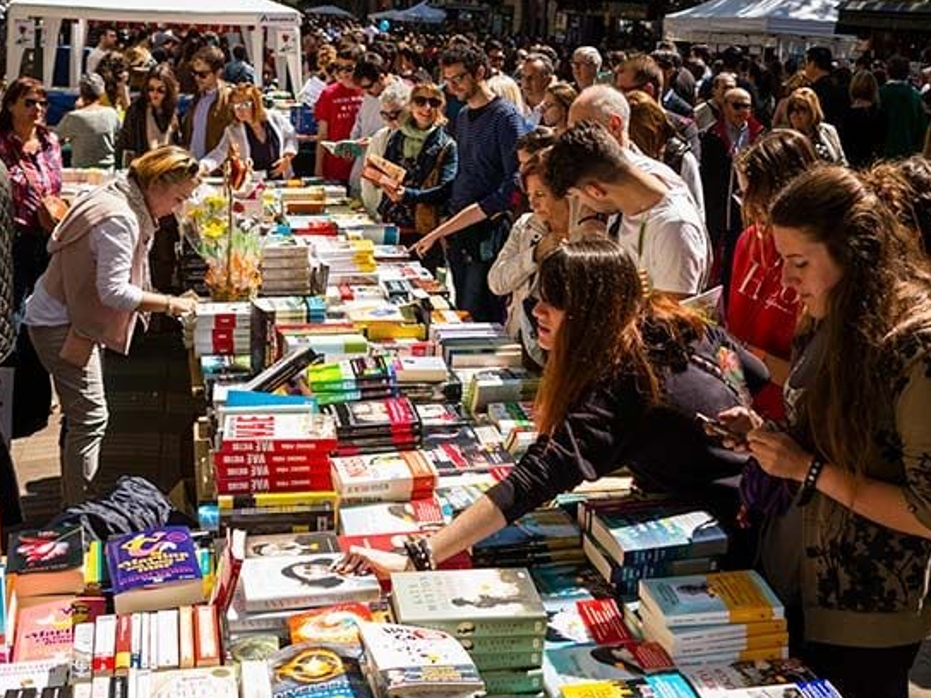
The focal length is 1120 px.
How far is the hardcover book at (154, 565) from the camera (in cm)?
282.8
